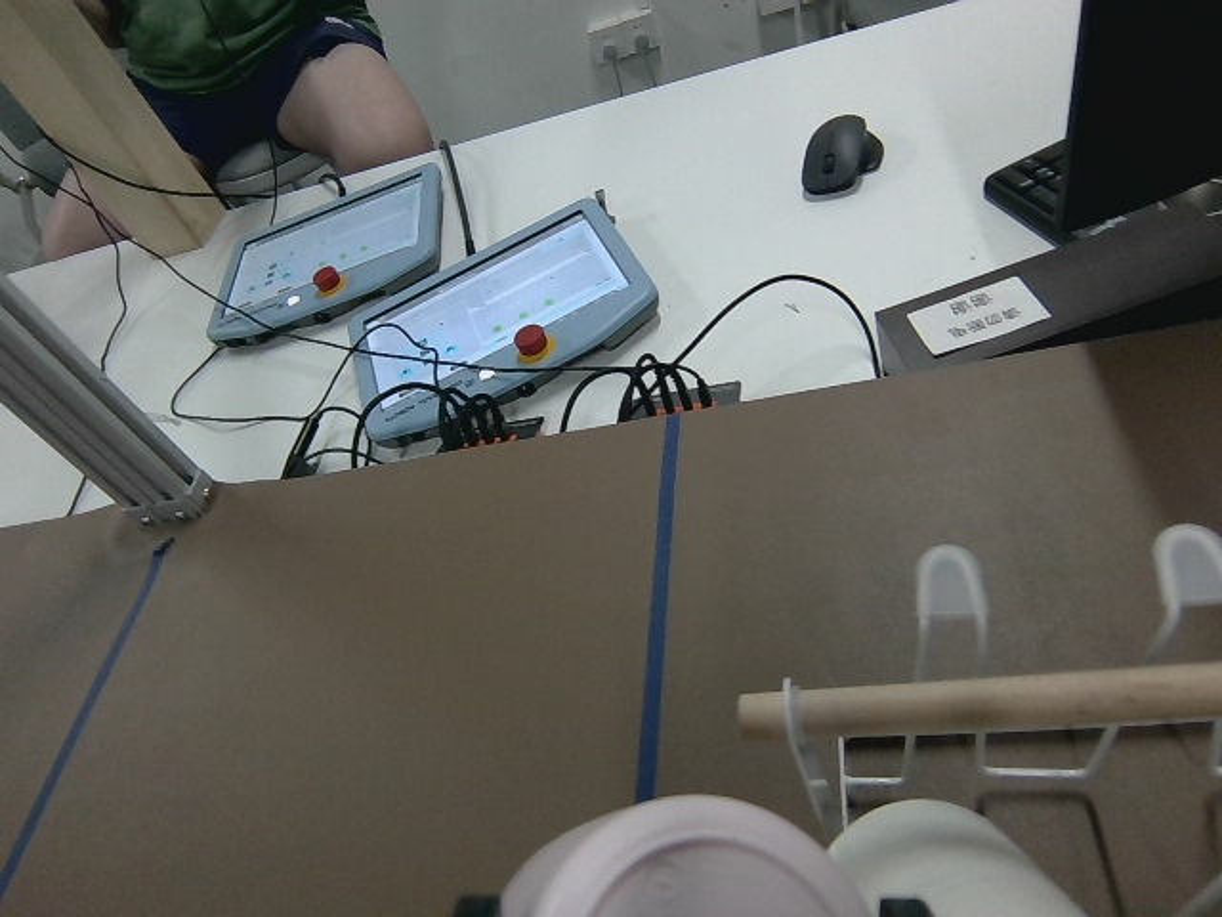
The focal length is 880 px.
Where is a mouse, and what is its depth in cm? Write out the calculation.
Position in the image: (842, 151)
Edges: (802, 181), (868, 132)
Size in the image = √((868 − 802)² + (181 − 132)²) = 82 px
Actual size ≈ 7.8 cm
Depth = focal length × actual size / size in the image = 880 × 7.8 / 82 = 83.7 cm
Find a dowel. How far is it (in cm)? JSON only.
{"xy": [1148, 692], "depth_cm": 22.4}
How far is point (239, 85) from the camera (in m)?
1.437
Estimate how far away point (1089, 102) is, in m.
0.473
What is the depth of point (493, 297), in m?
0.890
